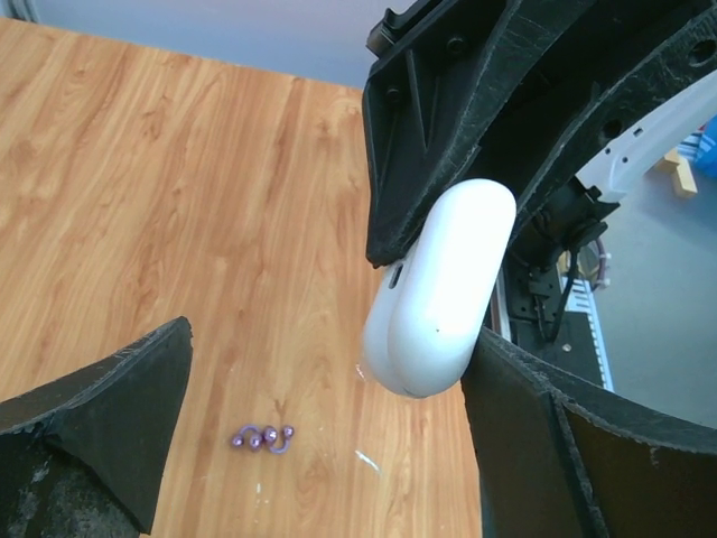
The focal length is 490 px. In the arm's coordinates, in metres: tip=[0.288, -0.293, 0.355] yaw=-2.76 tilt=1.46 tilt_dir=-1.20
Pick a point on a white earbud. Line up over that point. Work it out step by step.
White earbud: at (429, 307)
Spot straight below the gripper: (281, 496)
Error right in the image ≈ 0.023 m
Error up in the image ≈ -0.006 m (as if seen from straight overhead; perspective puts the point's pixel above the landing spot)
Image right, in the arm's axes = (cos(yaw), sin(yaw)) = (cos(-2.76), sin(-2.76)) = (-0.928, -0.372)
Image up, in the arm's axes = (-sin(yaw), cos(yaw)) = (0.372, -0.928)
Move = error right * image right + error up * image up = 0.023 * (-0.928, -0.372) + (-0.006) * (0.372, -0.928) = (-0.024, -0.003) m
Target = tip + move = (0.288, -0.293) + (-0.024, -0.003) = (0.264, -0.296) m
Distance to move = sqrt((-0.024)^2 + (-0.003)^2) = 0.024 m
Lined up before moving (within 0.02 m)? 0.024 >= 0.02, so no
